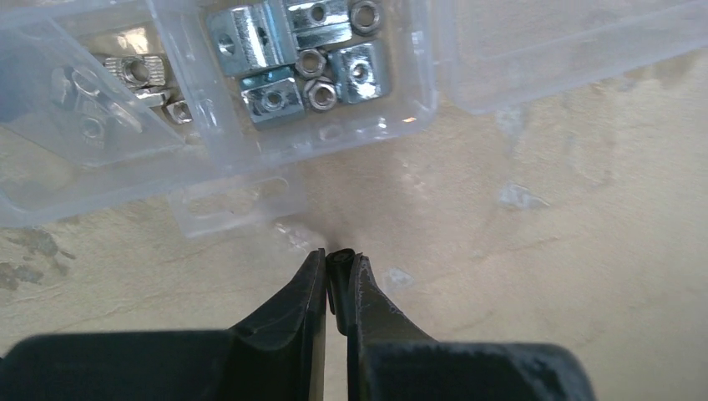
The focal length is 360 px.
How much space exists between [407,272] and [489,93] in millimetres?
90

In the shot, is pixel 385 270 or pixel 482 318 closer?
pixel 385 270

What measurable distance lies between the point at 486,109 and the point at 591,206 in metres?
0.079

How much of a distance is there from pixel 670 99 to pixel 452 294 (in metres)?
0.132

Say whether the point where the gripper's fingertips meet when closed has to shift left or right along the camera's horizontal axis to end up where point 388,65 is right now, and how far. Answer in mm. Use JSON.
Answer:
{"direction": "right", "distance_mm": 19}

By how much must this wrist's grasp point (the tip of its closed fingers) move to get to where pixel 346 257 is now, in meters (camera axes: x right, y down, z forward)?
(0.003, -0.002, -0.003)

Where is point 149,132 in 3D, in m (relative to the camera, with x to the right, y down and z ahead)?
(-0.074, -0.025, 0.125)

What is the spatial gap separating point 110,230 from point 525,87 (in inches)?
7.07

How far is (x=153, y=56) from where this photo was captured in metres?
0.116

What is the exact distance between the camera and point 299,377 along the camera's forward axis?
6.5 centimetres

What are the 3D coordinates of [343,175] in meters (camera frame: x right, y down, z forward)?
(-0.007, -0.012, 0.150)

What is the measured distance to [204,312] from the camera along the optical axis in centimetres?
17.1

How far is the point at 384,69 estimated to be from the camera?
130mm

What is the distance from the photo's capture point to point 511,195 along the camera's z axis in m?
0.166

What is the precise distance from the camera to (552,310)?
0.665 ft

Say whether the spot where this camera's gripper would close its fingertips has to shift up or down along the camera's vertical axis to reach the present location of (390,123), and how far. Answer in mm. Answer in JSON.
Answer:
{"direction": "up", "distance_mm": 56}

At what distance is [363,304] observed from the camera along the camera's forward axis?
9.3 centimetres

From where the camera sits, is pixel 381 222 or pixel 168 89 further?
pixel 381 222

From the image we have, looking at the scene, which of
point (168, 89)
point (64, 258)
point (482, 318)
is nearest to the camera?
point (168, 89)

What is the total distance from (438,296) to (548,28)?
0.130 metres

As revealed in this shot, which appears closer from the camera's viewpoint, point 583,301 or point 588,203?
point 588,203

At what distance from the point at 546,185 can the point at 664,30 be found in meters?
0.074

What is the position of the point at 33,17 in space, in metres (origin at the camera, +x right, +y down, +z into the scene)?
(-0.095, -0.054, 0.104)

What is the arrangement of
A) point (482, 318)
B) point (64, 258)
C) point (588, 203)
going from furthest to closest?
point (482, 318)
point (588, 203)
point (64, 258)

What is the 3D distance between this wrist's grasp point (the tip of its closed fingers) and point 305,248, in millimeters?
23

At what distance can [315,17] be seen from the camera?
0.117 meters

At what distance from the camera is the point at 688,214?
18.6 cm
